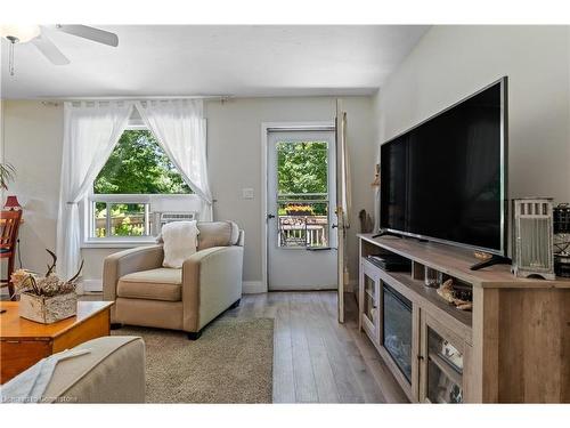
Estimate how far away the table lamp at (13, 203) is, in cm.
346.1
